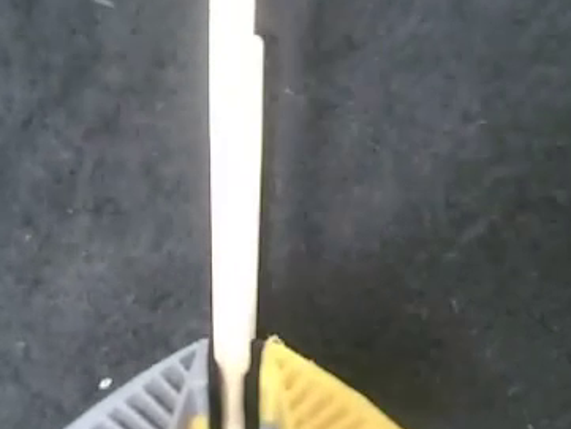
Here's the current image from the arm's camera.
camera to point (114,325) distance pls
Give it in centimetres. Round it.

Approximately 14 centimetres.

What depth would a depth sensor at the camera report for point (274,309) (centimetres)? Round it.

Approximately 14 centimetres.

Depth reading at point (264,238) (centimetres)? Round it.

Approximately 14 centimetres.

Depth reading at point (290,249) (centimetres)? Round it.

Approximately 14 centimetres.

Give the depth of point (291,255) relative to the camera. Give it in centimetres. Round it.

Approximately 14 centimetres.

is point (144,87) further away than 5.6 centimetres from cam
True or false?

True.

